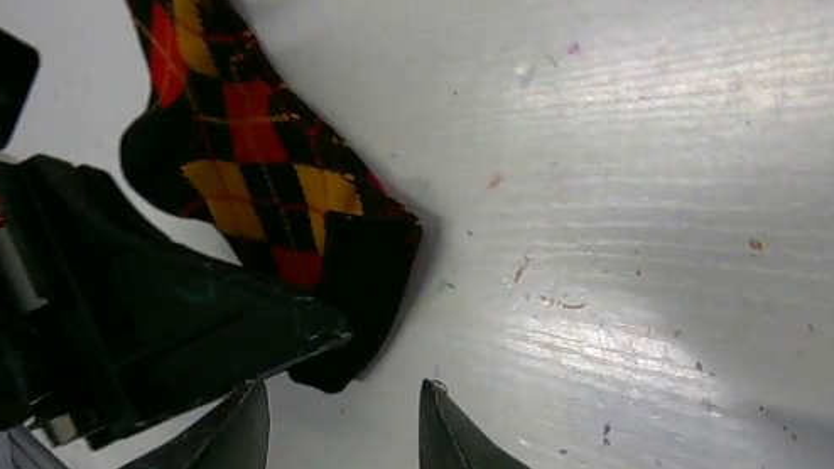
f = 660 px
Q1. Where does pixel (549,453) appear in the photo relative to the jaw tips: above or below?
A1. In the photo, pixel (549,453) is below the jaw tips.

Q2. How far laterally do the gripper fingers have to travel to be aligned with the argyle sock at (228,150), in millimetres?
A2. Best guess: 53 millimetres to the left.

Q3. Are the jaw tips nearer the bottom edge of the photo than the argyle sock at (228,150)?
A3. Yes.

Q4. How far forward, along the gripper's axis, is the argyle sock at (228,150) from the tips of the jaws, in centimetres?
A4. 15.0 centimetres forward.

